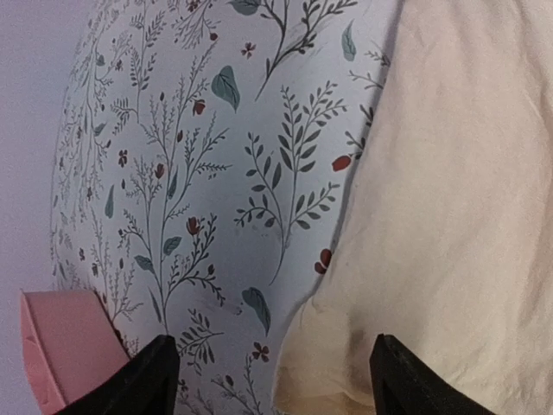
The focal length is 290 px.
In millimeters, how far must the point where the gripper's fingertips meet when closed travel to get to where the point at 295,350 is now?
37

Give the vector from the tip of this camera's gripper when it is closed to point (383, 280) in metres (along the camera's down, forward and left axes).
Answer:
(-0.021, 0.018, -0.044)

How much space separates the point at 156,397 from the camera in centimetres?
7.7

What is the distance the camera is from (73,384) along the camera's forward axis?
0.167 meters

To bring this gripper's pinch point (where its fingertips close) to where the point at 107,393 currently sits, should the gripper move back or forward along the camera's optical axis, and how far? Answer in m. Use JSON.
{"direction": "back", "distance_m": 0.039}

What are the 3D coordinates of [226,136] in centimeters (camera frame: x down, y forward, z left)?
(-3.9, 16.9, 2.8)

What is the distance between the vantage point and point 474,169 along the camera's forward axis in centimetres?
9.1

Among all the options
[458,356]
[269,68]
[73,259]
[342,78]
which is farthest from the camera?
[73,259]

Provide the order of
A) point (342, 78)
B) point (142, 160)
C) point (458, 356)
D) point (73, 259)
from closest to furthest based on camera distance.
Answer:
point (458, 356)
point (342, 78)
point (142, 160)
point (73, 259)

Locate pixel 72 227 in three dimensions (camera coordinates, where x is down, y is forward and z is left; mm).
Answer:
(30, 306, 250)

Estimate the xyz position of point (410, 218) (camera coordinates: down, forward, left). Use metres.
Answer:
(0.006, 0.104, -0.052)

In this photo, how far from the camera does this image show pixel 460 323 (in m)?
0.093

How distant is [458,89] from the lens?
0.293ft

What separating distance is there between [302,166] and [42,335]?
0.249m

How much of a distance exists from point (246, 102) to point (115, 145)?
0.510 feet

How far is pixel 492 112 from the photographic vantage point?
86 mm

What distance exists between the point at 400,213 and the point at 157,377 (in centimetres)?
10.2

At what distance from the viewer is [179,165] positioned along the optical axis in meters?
0.191

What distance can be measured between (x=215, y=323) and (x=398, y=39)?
0.182 metres

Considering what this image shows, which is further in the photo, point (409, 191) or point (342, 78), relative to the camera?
point (342, 78)

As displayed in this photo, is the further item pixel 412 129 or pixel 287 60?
pixel 287 60

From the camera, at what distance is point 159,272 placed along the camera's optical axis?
20.3cm

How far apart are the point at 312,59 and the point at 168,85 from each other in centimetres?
12.0

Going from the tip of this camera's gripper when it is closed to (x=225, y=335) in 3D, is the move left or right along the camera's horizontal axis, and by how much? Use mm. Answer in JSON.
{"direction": "left", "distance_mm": 31}

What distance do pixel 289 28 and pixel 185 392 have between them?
0.862 ft

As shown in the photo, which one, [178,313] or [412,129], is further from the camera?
[178,313]

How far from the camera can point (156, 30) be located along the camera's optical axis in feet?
0.717
